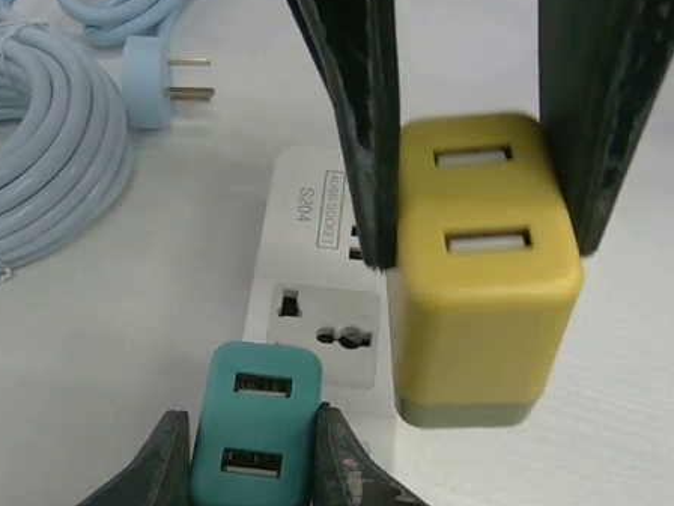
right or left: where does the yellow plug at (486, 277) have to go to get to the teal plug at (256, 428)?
Left.

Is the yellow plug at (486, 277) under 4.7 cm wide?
Yes.

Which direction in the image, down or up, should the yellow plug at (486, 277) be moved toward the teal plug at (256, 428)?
Down.

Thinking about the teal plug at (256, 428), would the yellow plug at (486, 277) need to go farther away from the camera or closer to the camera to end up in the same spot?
Farther.

